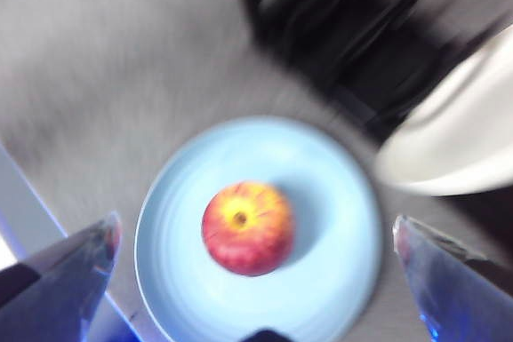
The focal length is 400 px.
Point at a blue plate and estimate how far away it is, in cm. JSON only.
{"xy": [204, 306], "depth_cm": 33.2}
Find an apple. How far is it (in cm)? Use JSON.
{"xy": [248, 224], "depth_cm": 28.4}
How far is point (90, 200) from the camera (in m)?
0.385
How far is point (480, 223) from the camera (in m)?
0.322
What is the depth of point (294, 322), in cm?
31.9
